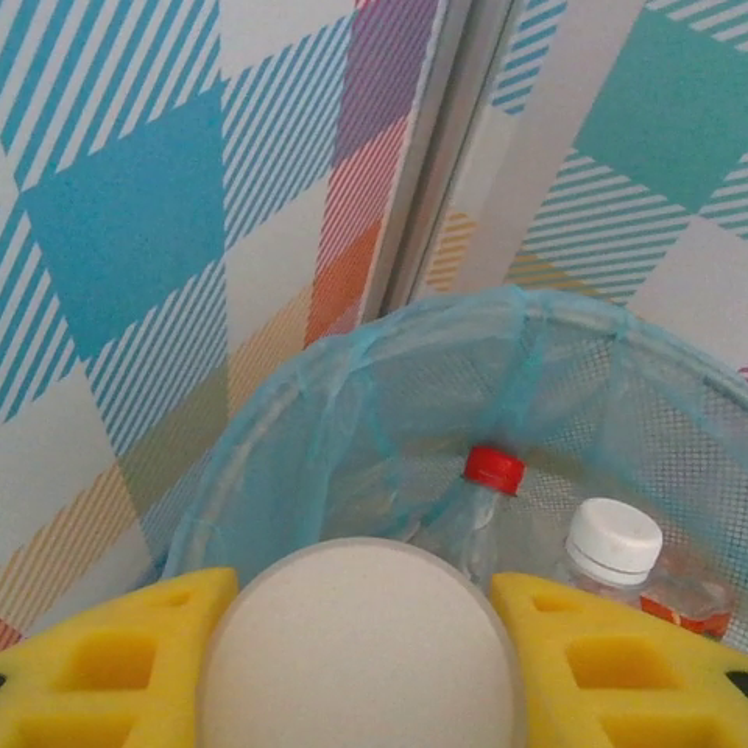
Is the list [the pale bottle at pixel x=360, y=663, the white-capped bottle at pixel x=611, y=547] already sorted by image x from smallest to largest, with x growing rightward? Answer in JSON.
=> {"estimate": "yes"}
Leave the leftmost of the two items and take the other. Which one gets taken, the pale bottle at pixel x=360, y=663 or the white-capped bottle at pixel x=611, y=547? Answer in JSON.
=> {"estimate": "the white-capped bottle"}
To bring the camera into contact with one of the pale bottle at pixel x=360, y=663 or the white-capped bottle at pixel x=611, y=547, which needs more travel? Answer in JSON.
=> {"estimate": "the white-capped bottle"}
Suppose a depth sensor read the pale bottle at pixel x=360, y=663 as exactly as far away as the white-capped bottle at pixel x=611, y=547, and the reading for the white-capped bottle at pixel x=611, y=547 was accurate. Was the reading for the pale bottle at pixel x=360, y=663 too low or too high? Answer in JSON.
=> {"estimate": "too high"}
